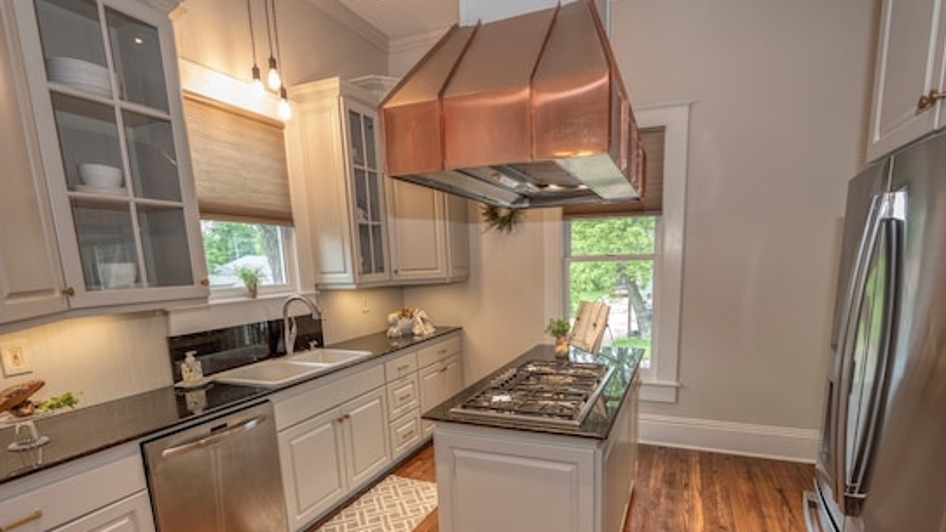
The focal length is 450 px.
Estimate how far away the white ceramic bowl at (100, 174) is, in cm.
177.6
